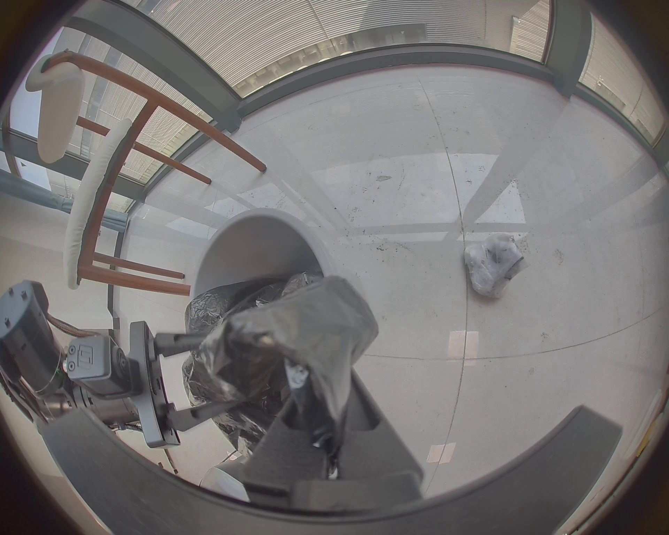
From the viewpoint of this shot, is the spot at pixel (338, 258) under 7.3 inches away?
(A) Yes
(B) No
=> (B) No
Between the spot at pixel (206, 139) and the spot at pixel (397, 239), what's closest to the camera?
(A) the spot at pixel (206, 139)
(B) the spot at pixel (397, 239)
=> (B) the spot at pixel (397, 239)
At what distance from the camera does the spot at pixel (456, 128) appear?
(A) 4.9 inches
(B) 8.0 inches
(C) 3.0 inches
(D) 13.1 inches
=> (D) 13.1 inches
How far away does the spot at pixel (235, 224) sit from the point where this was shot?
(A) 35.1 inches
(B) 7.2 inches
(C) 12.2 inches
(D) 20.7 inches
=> (B) 7.2 inches
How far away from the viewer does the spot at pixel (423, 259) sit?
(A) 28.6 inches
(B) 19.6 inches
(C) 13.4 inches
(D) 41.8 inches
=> (C) 13.4 inches
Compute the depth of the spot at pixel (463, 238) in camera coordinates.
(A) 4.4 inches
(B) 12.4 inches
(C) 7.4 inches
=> (B) 12.4 inches
